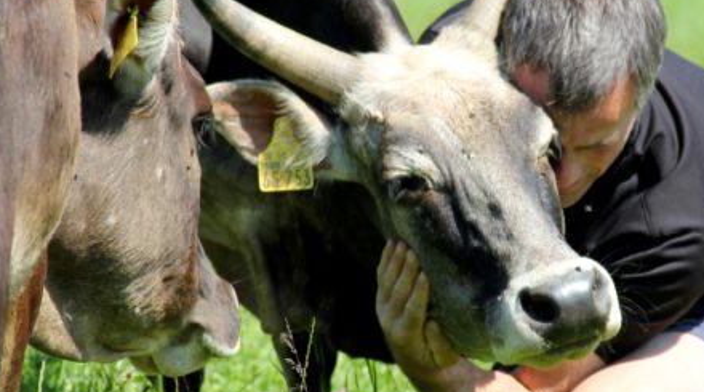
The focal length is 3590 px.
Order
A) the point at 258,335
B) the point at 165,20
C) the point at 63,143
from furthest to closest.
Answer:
the point at 258,335 > the point at 165,20 > the point at 63,143

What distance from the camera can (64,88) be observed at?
678cm

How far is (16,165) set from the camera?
6.03 meters

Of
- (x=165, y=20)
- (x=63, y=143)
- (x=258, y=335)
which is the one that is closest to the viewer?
(x=63, y=143)

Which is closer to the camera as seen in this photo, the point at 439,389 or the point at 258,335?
the point at 439,389

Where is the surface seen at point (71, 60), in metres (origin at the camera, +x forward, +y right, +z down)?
(6.93, -0.54, -0.26)

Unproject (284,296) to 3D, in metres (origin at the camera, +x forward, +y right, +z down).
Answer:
(11.32, -0.21, 0.32)

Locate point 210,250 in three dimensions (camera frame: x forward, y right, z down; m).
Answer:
(11.78, -0.46, 0.18)

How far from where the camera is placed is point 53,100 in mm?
6609

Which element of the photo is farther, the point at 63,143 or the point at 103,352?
the point at 103,352

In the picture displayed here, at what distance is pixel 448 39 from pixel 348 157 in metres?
0.43

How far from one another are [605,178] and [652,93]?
0.90 feet

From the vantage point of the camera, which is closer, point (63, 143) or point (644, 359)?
point (63, 143)

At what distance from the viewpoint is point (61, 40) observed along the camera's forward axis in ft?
22.3

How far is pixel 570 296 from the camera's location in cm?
831

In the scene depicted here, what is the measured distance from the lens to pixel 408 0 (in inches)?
1512

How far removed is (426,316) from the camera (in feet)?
29.9

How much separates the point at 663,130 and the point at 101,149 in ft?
5.23

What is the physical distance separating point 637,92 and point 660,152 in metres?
0.38

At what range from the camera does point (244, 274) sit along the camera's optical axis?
1163cm

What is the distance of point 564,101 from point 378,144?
0.71 meters

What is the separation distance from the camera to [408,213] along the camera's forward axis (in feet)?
30.7

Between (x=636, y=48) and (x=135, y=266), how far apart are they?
4.50 feet
